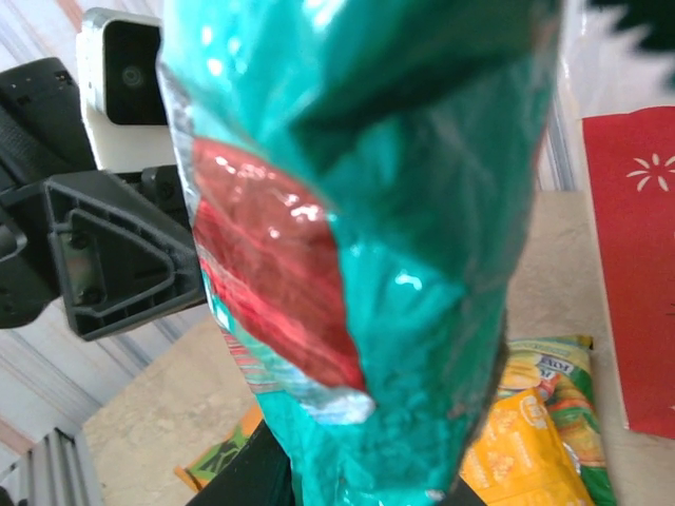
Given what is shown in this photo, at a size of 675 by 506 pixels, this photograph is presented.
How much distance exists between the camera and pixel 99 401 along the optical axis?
783mm

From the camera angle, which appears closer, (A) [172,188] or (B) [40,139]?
(A) [172,188]

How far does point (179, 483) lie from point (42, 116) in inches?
17.73

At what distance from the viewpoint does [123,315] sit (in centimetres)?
15.4

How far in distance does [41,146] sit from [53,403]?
2.354ft

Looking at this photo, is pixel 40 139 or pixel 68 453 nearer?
pixel 40 139

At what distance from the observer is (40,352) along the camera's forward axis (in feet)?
2.36

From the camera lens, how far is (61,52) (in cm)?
67.0

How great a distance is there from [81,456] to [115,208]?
0.68 metres

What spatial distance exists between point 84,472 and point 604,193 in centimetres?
73.0

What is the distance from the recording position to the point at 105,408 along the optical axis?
71.6 centimetres

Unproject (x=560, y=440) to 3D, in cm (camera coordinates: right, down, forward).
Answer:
(16.8, 14.2, 30.7)

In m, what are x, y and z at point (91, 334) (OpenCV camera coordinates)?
(-0.092, 0.032, 0.155)

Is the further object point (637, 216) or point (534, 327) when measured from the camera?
point (534, 327)

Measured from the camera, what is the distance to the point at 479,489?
0.31 metres

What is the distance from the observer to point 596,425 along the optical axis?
0.32 meters

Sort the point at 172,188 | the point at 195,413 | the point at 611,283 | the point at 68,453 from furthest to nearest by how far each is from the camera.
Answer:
the point at 68,453
the point at 195,413
the point at 611,283
the point at 172,188

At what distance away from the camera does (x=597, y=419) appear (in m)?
0.34

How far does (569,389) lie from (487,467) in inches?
3.80

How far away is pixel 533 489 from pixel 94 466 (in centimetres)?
59.9

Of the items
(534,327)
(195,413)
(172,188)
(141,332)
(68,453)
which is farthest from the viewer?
(141,332)

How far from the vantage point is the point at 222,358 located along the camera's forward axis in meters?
0.67

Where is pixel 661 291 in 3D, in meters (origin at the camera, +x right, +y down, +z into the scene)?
(0.184, 0.023, 0.232)
